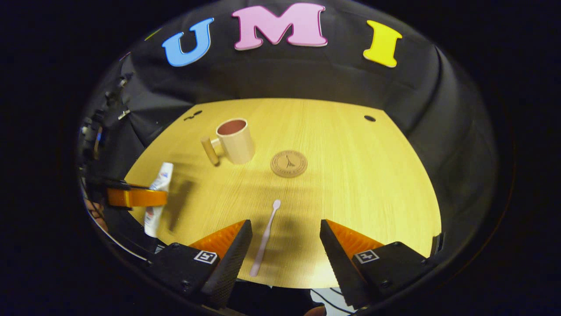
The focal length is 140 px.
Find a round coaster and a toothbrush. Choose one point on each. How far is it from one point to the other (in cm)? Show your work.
Round coaster: at (288, 163), depth: about 34.0 cm
Toothbrush: at (265, 237), depth: about 21.7 cm
Gap across the image: about 15.5 cm
Depth gap = 34.0 - 21.7 = 12.3 cm
Total distance = sqrt(gap across the image^2 + depth gap^2) = sqrt(15.5^2 + 12.3^2) = 19.8 cm
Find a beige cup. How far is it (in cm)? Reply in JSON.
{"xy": [235, 141], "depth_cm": 29.7}
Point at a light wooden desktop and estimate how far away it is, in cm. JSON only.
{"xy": [350, 175], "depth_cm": 30.0}
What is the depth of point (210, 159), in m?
0.311
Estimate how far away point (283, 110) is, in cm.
54.3
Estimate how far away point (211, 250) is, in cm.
7.6
